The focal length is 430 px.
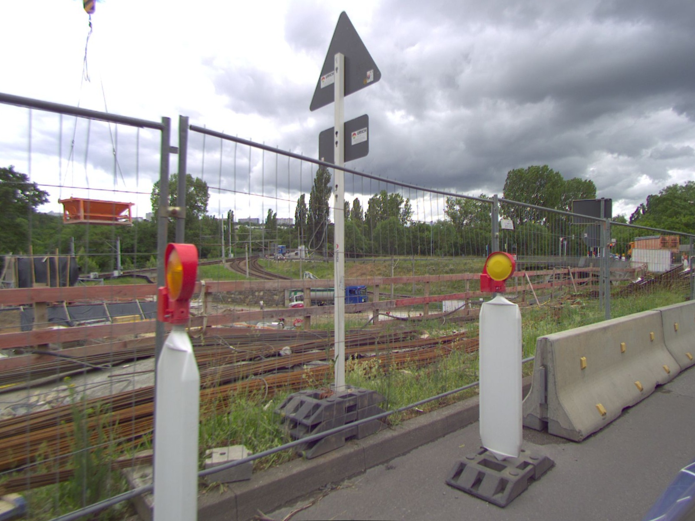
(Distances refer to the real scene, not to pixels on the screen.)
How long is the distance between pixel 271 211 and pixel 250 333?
3998 cm

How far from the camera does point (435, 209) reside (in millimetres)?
3877

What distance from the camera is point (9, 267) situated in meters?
42.1

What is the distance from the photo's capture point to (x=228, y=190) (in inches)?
93.1

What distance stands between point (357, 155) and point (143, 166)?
1827 millimetres

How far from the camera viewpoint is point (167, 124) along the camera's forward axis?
2.14m

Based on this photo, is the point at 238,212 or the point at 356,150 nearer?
the point at 238,212

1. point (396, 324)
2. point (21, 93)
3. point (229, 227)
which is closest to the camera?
point (21, 93)

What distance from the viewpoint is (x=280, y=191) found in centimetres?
267

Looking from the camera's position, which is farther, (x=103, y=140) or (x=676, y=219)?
(x=676, y=219)

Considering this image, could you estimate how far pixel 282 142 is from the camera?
106 inches

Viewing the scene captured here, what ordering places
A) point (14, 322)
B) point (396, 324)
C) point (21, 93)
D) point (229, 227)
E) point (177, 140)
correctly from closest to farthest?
point (21, 93), point (177, 140), point (229, 227), point (396, 324), point (14, 322)

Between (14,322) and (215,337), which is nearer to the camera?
(215,337)

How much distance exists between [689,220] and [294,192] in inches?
3731

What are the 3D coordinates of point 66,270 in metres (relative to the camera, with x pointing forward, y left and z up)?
(44.67, 29.11, -0.96)

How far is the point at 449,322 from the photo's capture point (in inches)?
355

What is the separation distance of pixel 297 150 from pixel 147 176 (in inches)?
37.4

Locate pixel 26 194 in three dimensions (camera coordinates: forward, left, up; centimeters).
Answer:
(6926, 5160, 1019)

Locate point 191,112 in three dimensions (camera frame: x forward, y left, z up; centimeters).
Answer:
(224, 81, 74)

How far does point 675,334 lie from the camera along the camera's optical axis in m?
6.24

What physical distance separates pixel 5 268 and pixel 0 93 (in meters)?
51.3

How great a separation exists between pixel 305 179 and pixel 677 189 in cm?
9655

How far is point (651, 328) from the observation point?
5.54 metres
